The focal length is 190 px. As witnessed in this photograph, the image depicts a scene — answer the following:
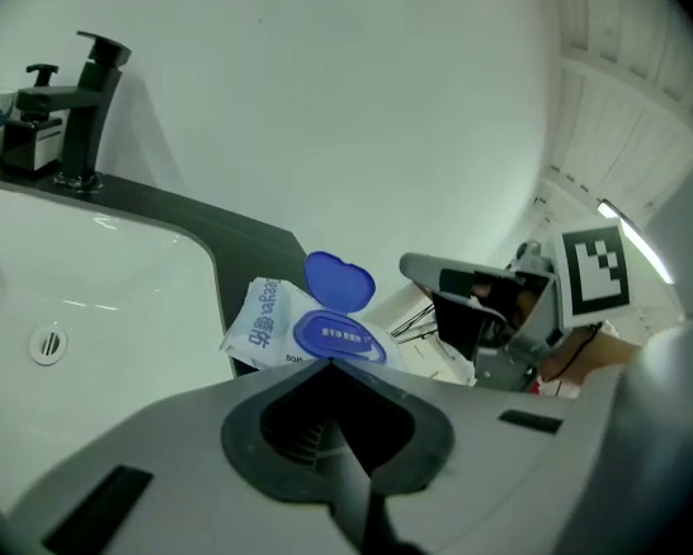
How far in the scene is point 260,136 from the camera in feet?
0.808

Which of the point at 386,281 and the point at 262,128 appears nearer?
the point at 262,128

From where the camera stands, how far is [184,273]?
0.185 meters

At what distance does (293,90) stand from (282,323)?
34.3 centimetres

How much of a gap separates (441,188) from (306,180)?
0.536m

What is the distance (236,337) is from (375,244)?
1.872 ft

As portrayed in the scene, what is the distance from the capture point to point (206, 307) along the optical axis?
0.161 metres

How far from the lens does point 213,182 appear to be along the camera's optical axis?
252 mm

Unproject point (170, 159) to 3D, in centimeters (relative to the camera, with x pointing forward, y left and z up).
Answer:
(18.7, 25.9, 17.6)

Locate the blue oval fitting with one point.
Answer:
[343,337]

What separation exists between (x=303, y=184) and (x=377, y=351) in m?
0.330

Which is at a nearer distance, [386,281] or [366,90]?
[366,90]

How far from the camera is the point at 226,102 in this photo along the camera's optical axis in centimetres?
18.1

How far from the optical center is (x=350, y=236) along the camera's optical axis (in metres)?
0.550

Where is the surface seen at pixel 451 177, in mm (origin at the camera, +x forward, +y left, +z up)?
(624, -397, 366)

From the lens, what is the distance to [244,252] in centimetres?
24.7

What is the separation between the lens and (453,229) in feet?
3.157

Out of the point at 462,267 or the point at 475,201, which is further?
the point at 475,201
